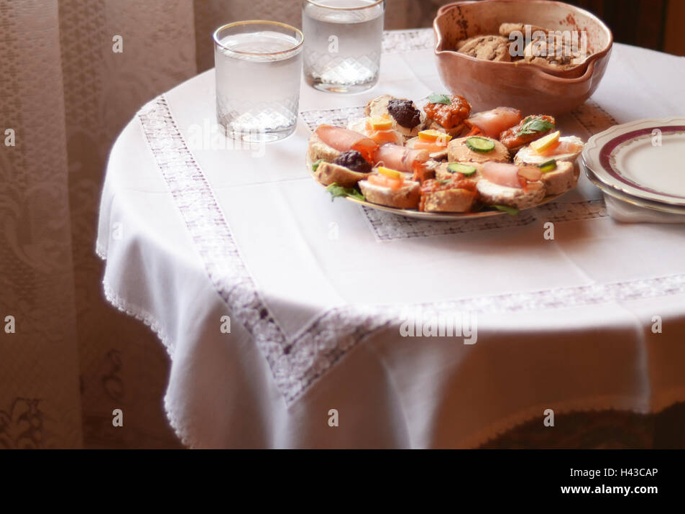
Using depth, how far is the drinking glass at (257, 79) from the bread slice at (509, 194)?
0.3 meters
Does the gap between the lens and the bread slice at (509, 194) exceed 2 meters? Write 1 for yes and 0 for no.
0
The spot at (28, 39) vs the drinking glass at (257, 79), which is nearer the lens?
the drinking glass at (257, 79)
